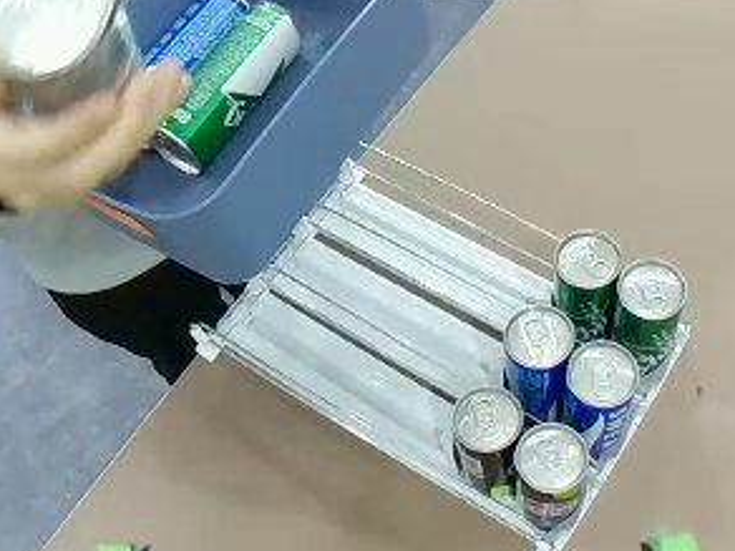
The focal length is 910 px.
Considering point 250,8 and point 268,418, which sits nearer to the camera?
point 250,8

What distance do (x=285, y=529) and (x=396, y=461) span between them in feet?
0.36

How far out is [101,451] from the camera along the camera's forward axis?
1.79 meters

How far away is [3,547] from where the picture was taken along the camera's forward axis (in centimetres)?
171.4

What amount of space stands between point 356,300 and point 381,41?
284 millimetres

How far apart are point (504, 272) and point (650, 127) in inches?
9.05

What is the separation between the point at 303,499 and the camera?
75.9 centimetres

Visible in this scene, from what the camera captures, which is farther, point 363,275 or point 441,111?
point 441,111

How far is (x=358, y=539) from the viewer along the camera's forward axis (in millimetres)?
733

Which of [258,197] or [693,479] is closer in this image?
[258,197]

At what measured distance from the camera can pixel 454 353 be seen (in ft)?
2.62

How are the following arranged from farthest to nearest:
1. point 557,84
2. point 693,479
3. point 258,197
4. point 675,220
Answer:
point 557,84 → point 675,220 → point 693,479 → point 258,197

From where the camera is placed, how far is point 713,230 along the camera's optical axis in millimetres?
822

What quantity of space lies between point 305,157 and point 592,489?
0.35m

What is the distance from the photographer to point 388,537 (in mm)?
731

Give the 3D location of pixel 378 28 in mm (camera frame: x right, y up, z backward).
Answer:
(7, 175, -626)

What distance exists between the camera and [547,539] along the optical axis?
0.69m

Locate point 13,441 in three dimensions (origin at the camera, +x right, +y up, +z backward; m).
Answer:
(-0.766, -0.357, -1.837)

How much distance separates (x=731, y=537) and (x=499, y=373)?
245 millimetres

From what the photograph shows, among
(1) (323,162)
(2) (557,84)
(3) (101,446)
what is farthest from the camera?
(3) (101,446)

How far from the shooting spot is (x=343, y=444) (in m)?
0.78

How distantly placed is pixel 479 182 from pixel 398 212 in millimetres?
86

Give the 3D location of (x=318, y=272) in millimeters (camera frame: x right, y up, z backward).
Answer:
(-47, 2, -862)
